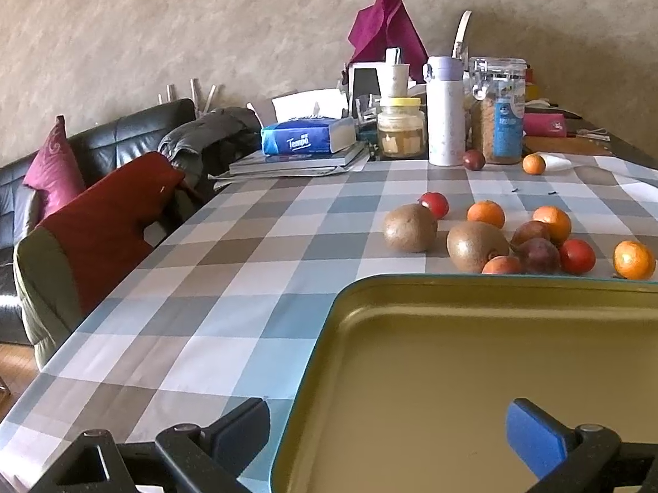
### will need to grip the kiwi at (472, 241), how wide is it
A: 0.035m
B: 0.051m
B

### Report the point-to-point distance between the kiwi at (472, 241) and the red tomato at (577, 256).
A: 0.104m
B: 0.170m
A

